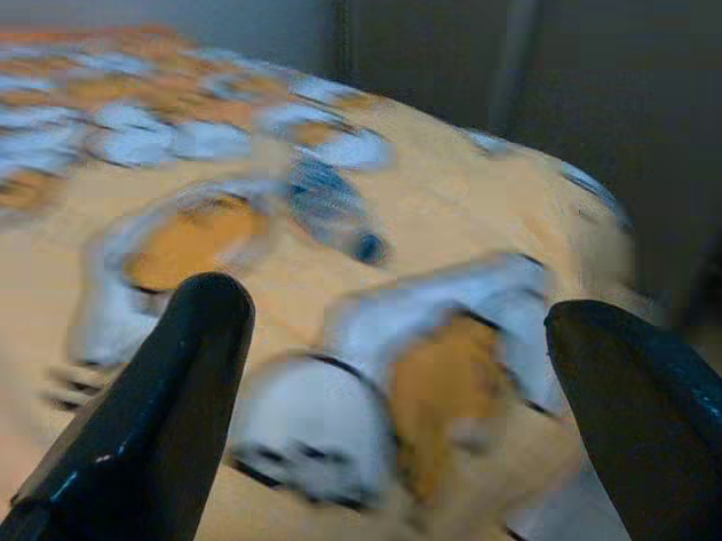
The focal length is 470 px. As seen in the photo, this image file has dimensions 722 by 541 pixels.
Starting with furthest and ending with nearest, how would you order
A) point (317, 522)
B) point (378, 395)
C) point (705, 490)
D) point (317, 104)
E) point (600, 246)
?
point (317, 104) > point (600, 246) > point (378, 395) > point (317, 522) > point (705, 490)

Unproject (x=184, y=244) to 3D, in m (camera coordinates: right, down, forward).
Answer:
(-0.152, -0.023, 0.401)

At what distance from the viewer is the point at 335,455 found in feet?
0.951

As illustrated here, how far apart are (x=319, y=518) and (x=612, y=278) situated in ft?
1.400

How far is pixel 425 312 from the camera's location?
0.370m

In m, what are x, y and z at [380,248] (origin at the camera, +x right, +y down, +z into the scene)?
(0.017, -0.019, 0.413)

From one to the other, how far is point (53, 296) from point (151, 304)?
0.074 metres

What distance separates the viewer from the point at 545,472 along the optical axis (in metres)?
0.403

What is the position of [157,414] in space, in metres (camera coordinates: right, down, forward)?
(-0.027, 0.019, 0.061)

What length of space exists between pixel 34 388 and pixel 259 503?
5.93 inches

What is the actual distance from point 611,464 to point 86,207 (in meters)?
0.491

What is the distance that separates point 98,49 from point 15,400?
0.964 metres

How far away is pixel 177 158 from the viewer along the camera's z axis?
1.782 ft

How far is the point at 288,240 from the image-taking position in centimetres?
41.4

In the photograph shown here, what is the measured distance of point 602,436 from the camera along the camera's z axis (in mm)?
85

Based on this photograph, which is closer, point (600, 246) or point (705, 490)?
point (705, 490)

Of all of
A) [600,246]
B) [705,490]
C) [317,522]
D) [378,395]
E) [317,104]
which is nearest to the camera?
[705,490]

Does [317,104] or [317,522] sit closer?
[317,522]

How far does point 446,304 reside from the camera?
1.252 ft

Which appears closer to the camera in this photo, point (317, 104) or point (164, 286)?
point (164, 286)

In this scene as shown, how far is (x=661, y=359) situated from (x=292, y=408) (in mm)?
251

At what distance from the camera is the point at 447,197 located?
0.494m

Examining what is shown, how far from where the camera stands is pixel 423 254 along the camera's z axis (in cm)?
41.8
